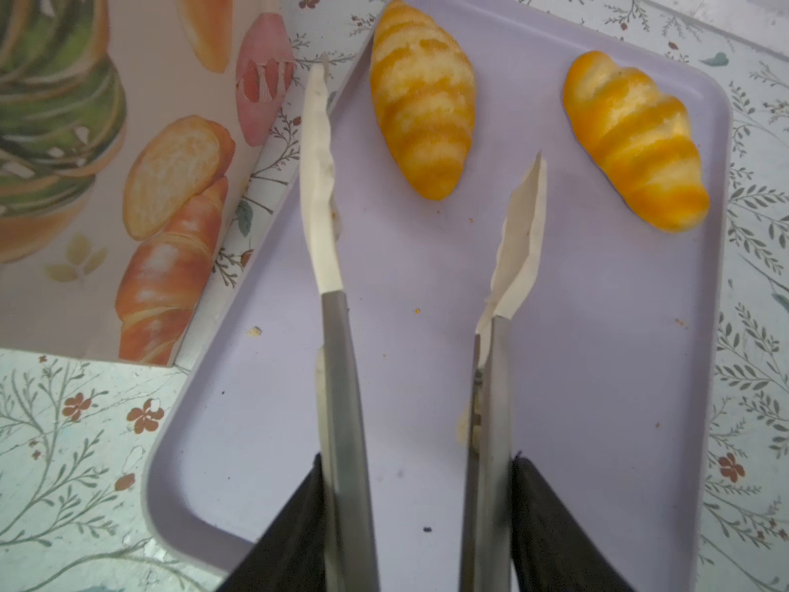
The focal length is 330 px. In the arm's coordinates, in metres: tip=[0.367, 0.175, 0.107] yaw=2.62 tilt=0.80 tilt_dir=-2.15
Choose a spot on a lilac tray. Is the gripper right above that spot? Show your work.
Lilac tray: at (595, 385)
Where the gripper would land: (412, 445)
Error right in the image ≈ 0.108 m
Error up in the image ≈ 0.030 m
Image right, in the arm's axes = (cos(yaw), sin(yaw)) = (cos(2.62), sin(2.62)) = (-0.867, 0.498)
Image up, in the arm's axes = (-sin(yaw), cos(yaw)) = (-0.498, -0.867)
Move = error right · image right + error up · image up = 0.108 · (-0.867, 0.498) + 0.030 · (-0.498, -0.867) = (-0.109, 0.028) m
New position = tip + move = (0.367, 0.175) + (-0.109, 0.028) = (0.258, 0.203) m
Distance to move = √((-0.109)² + 0.028²) = 0.113 m
Lined up (within 0.02 m)? 0.113 ≥ 0.02, so no
